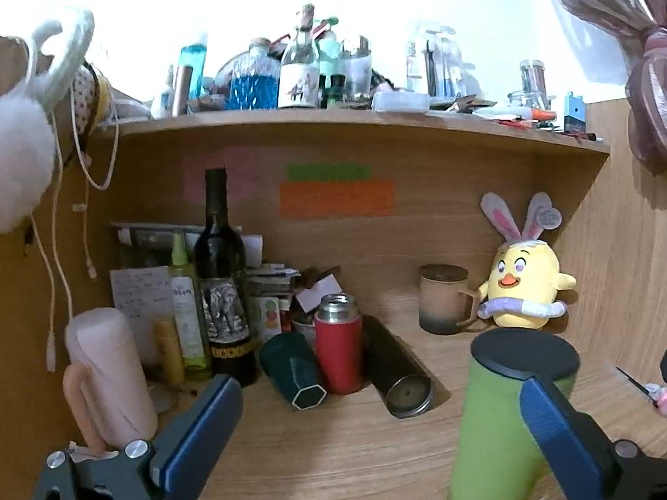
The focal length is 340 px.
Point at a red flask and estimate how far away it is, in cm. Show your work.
Pixel: (338, 344)
Endpoints: (315, 345), (362, 341)
Apparent size = sqrt((362 - 315)**2 + (345 - 341)**2) = 47 px
Actual size ~ 6.0 cm
Distance from the camera = focal length * actual size / apparent size = 340 * 6.0 / 47 = 43.4 cm
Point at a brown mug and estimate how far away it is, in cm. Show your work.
Pixel: (446, 298)
Endpoints: (418, 299), (476, 299)
Apparent size = 476 - 418 = 58 px
Actual size ~ 10.6 cm
Distance from the camera = focal length * actual size / apparent size = 340 * 10.6 / 58 = 62.1 cm
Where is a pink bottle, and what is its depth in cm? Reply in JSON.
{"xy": [108, 372], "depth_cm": 24.2}
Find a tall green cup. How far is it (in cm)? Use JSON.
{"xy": [498, 443], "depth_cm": 16.5}
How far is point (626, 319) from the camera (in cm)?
45.0
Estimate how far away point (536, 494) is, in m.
0.254
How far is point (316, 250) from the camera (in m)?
0.605
